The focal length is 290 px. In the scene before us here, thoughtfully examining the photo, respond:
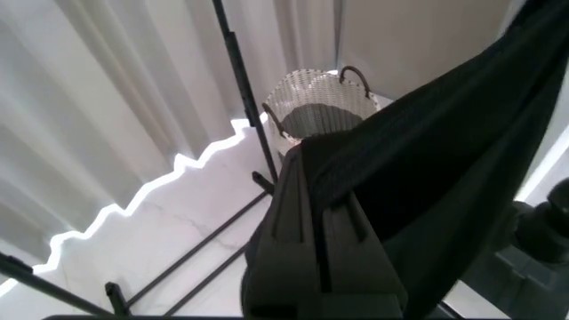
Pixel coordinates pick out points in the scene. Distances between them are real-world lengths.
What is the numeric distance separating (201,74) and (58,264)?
0.974m

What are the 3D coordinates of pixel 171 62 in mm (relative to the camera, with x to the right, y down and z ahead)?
(-407, -369, 1069)

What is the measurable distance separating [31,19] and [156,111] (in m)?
0.446

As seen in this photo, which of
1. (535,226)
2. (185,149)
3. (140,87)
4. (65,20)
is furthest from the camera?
(185,149)

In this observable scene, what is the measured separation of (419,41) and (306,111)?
26.87 inches

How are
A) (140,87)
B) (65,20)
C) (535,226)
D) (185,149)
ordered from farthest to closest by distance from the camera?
(185,149), (140,87), (65,20), (535,226)

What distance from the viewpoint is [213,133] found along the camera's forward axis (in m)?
1.366

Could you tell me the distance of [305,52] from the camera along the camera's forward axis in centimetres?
151.5

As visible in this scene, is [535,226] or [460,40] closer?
[535,226]

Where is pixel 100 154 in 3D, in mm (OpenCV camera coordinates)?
(-673, -29, 1076)

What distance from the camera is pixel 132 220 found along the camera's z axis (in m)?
1.279

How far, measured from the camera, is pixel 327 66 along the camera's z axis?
66.00 inches

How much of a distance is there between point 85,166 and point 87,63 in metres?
0.382

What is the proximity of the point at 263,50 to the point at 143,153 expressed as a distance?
0.690 metres

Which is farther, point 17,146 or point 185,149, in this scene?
point 185,149

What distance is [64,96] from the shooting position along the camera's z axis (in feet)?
2.979

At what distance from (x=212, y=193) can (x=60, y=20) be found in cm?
82.3

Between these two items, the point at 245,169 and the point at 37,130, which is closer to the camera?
the point at 37,130

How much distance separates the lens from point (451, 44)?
4.210 ft

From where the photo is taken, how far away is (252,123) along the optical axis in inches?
37.39

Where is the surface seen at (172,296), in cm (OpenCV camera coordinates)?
(-39.9, 49.5, 105.7)

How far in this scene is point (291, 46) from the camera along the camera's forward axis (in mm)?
1419

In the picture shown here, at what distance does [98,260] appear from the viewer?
1.177 m
